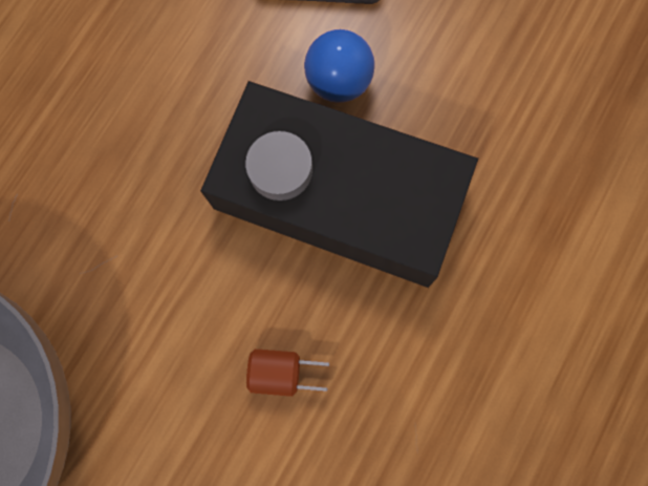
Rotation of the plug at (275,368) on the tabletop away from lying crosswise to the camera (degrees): 4
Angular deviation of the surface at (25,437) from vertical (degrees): 90
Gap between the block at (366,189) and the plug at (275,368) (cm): 5.7
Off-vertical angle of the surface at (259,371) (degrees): 90
